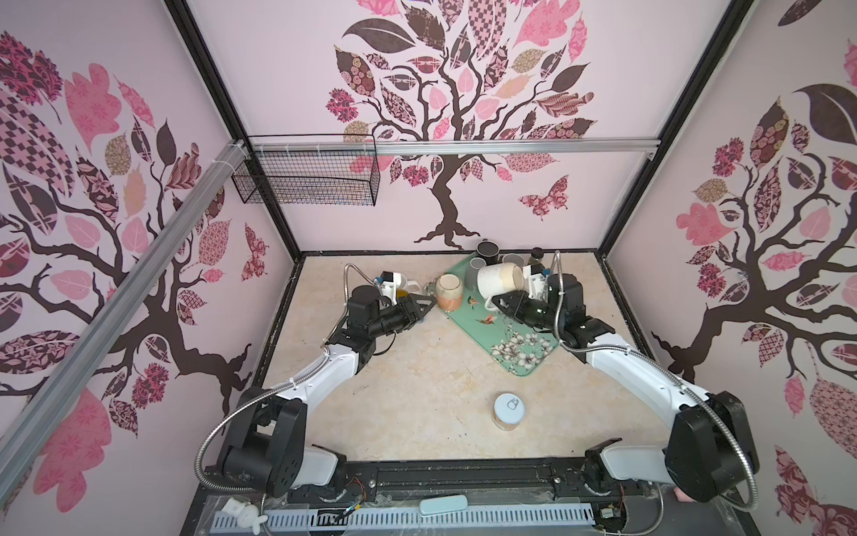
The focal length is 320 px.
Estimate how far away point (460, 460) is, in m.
0.792
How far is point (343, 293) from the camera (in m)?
0.642
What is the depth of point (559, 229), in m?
1.216
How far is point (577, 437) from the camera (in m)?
0.823
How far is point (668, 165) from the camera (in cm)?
95.5
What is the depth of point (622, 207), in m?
1.118
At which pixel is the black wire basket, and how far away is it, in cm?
(291, 163), 95.0 cm
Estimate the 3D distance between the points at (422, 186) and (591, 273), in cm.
68.5
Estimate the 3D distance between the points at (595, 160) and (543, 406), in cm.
77.1
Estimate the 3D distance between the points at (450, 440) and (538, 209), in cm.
81.9
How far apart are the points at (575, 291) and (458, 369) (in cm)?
43.7
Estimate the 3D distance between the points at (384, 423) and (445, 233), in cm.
69.2
